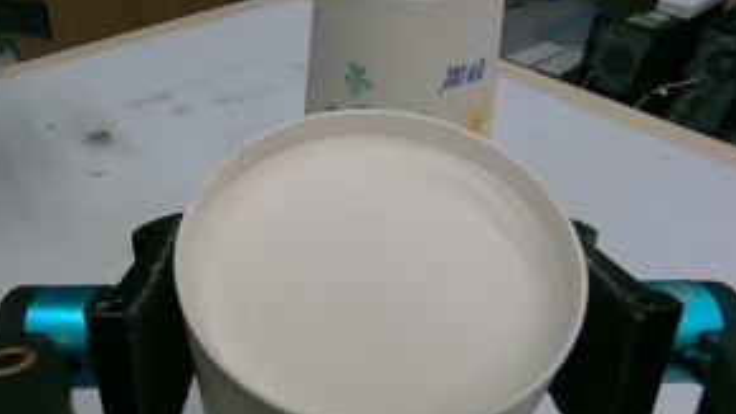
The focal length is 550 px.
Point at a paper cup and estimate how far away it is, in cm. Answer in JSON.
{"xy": [384, 278], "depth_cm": 8.7}
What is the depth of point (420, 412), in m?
0.08
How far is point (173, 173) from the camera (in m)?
0.41
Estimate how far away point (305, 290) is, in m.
0.09
